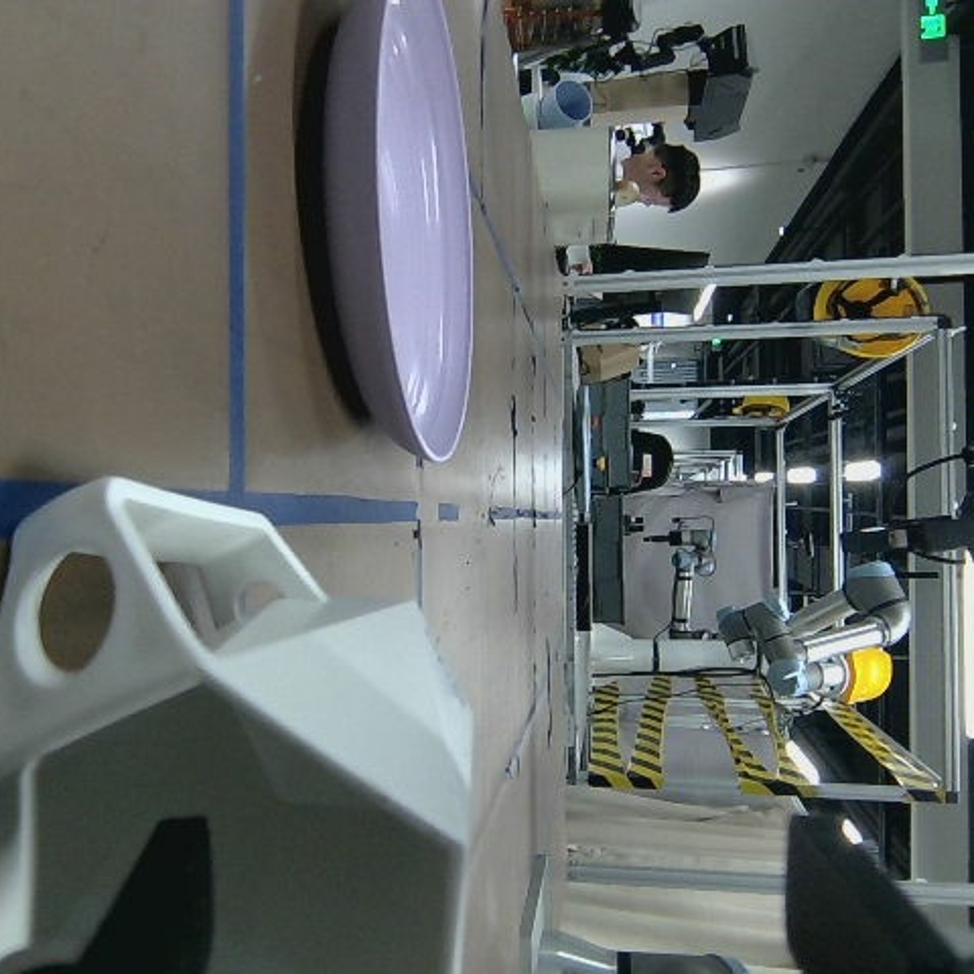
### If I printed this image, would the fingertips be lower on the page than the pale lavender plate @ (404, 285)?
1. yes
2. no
1. yes

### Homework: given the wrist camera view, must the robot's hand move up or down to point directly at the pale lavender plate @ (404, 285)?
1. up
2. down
1. up

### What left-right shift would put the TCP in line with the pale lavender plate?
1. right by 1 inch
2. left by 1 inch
2. left by 1 inch

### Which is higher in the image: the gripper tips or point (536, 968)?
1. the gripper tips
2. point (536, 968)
1. the gripper tips

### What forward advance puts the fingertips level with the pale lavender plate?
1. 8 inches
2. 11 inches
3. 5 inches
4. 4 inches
2. 11 inches

